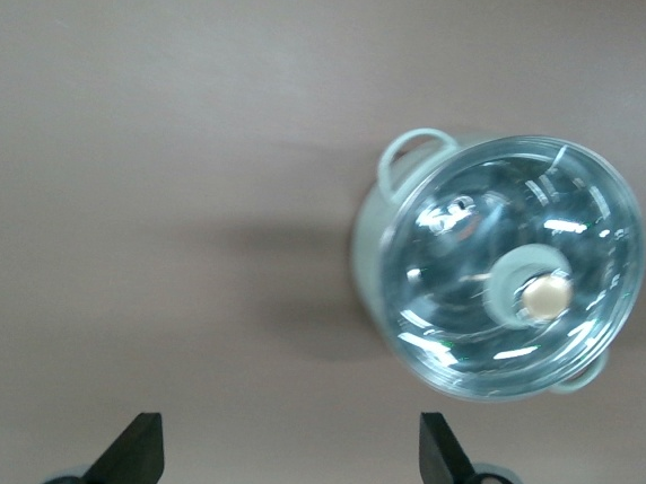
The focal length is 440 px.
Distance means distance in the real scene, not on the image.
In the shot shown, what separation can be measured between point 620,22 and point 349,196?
1.112 ft

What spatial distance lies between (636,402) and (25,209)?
31.11 inches

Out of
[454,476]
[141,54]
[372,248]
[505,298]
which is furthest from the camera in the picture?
[141,54]

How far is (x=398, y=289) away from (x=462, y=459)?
0.888ft

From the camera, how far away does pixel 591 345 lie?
38.9cm

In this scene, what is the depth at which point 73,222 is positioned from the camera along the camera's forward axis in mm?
466

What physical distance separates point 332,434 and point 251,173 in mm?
344

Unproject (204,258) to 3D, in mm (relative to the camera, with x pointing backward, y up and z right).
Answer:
(-487, -19, -132)

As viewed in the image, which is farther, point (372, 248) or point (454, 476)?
point (372, 248)

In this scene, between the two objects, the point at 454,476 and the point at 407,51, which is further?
the point at 407,51

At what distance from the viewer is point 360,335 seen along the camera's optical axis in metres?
0.526

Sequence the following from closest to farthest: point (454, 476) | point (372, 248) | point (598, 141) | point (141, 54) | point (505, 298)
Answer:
point (454, 476) → point (505, 298) → point (372, 248) → point (141, 54) → point (598, 141)

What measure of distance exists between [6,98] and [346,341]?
44.1 cm

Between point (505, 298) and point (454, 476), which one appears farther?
point (505, 298)

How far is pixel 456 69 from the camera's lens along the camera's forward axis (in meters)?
0.466

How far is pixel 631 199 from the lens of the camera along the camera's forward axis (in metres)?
0.361

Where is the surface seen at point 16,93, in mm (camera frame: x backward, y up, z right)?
(-433, 148, -304)

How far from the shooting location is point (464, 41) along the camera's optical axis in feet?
1.511

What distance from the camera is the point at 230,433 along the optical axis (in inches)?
21.24

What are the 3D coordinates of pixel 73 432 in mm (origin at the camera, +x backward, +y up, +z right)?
(-520, -233, -304)

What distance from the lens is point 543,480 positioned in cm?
60.2

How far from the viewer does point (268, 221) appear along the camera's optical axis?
1.591 feet

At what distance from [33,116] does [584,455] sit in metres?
0.797
